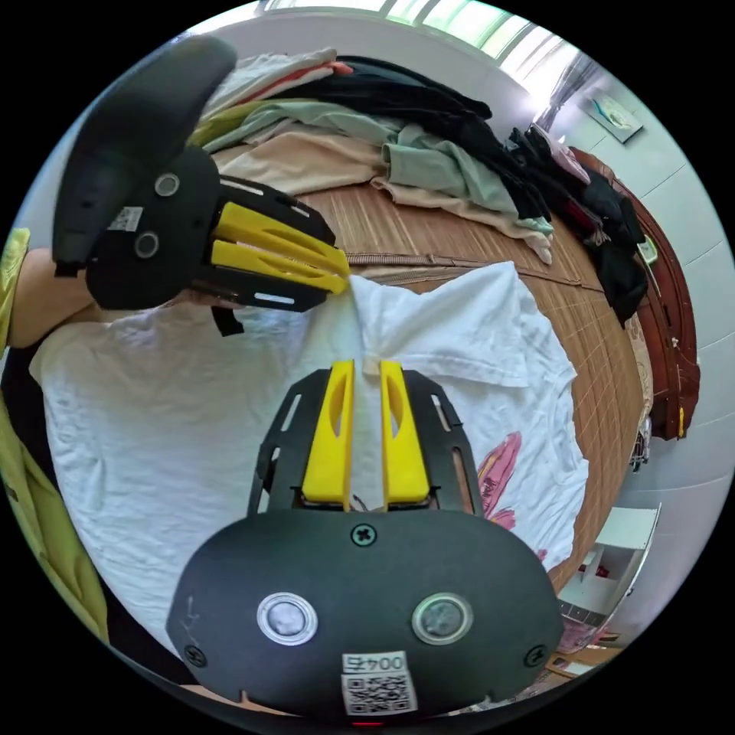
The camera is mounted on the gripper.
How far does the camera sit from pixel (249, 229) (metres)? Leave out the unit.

0.089

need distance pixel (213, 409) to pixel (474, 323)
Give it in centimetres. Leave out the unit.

26.2

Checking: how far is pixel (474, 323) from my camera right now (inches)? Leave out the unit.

8.4

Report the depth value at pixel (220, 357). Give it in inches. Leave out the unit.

5.9

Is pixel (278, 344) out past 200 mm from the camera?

No.

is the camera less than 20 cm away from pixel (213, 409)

Yes.

